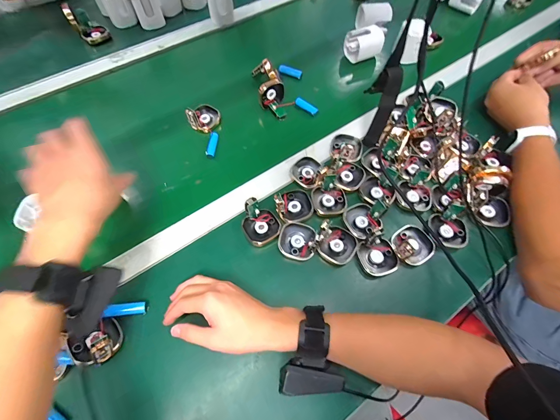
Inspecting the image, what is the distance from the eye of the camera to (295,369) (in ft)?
1.02

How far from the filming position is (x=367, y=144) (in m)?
0.50

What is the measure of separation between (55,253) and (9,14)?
0.85m

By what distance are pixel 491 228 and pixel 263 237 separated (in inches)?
13.48

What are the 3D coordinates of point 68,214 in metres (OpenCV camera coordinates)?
(-0.198, 0.004, 0.261)

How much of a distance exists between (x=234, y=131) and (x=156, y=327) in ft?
2.39

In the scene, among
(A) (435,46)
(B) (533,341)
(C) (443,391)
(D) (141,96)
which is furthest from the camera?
(D) (141,96)

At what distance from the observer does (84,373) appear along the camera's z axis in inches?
12.81

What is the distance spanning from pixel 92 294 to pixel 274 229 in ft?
0.78

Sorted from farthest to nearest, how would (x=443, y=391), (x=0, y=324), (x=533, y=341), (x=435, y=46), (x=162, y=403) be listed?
(x=435, y=46) > (x=533, y=341) > (x=162, y=403) > (x=443, y=391) > (x=0, y=324)

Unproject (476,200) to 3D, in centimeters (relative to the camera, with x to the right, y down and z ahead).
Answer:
(30.0, -1.5, 42.6)

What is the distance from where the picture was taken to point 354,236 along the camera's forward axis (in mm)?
416

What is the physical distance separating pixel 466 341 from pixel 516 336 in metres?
0.38

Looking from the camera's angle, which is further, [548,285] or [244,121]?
[244,121]

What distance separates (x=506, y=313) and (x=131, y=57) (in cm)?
94.8

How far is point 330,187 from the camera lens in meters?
0.44

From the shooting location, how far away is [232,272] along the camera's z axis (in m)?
0.41

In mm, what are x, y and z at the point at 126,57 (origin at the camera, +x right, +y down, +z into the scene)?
(-337, -334, 611)

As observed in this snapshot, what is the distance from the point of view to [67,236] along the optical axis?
0.817 feet

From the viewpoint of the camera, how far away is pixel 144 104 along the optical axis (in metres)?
0.90

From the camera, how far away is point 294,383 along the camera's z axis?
30.5cm

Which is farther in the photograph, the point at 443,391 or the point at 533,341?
the point at 533,341
